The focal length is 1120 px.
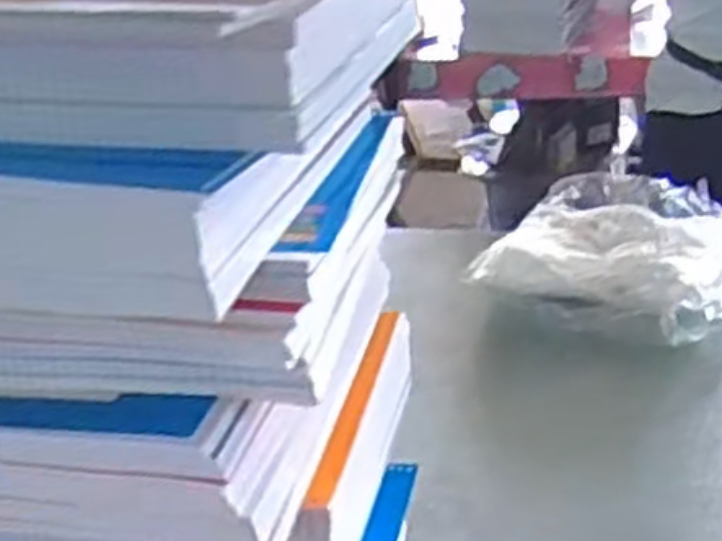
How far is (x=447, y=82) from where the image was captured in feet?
7.379

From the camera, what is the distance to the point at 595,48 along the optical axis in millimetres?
2180

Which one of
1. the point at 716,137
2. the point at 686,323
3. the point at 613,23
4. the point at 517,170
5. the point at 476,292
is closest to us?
the point at 686,323

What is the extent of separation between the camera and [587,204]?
1.304 m

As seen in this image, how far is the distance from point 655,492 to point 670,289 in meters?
0.263

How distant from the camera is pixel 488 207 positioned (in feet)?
8.403

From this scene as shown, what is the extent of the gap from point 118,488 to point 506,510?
0.435m

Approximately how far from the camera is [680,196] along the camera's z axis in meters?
1.264

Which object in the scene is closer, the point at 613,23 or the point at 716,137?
the point at 716,137

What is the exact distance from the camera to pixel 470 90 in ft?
7.372

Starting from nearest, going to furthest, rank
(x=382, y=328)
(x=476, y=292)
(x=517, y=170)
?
1. (x=382, y=328)
2. (x=476, y=292)
3. (x=517, y=170)

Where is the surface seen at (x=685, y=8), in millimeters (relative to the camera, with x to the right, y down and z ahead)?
(526, -425, 1794)

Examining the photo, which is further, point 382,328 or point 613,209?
point 613,209

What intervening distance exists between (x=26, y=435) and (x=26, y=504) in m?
0.038

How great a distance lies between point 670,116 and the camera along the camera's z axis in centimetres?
188.3

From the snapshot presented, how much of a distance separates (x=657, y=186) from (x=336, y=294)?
2.679ft

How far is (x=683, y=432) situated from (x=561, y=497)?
0.491 feet

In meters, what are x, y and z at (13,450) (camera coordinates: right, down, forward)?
(-0.158, 0.082, 0.520)

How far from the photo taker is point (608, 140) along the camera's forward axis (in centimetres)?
275.1

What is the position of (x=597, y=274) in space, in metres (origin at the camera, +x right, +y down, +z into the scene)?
(0.241, 0.004, 1.133)

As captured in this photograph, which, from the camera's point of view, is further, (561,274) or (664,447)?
(561,274)

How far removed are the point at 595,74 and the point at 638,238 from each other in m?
1.087

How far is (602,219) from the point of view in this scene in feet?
4.106
